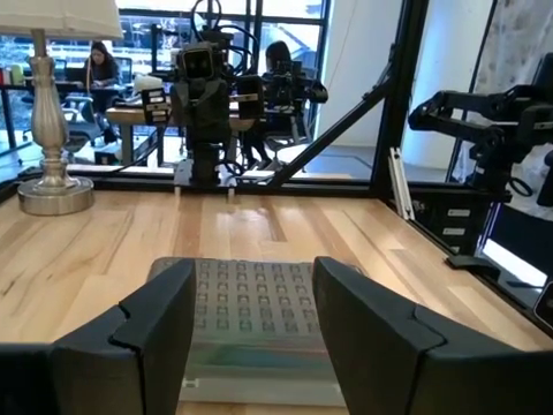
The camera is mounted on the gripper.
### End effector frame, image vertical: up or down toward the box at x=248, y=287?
Down.

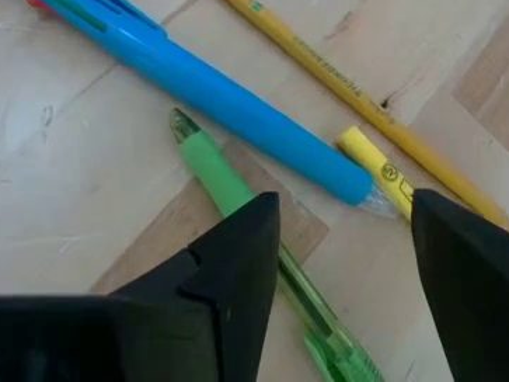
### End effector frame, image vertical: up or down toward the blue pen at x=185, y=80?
Up.

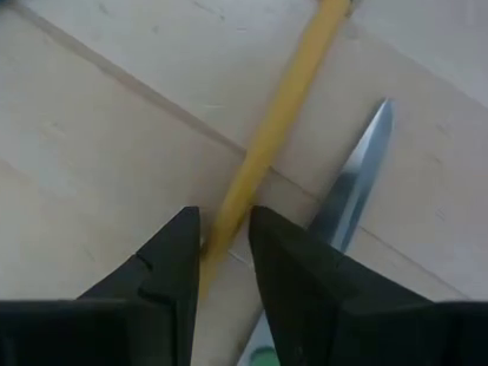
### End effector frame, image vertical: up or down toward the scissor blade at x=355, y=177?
Up.

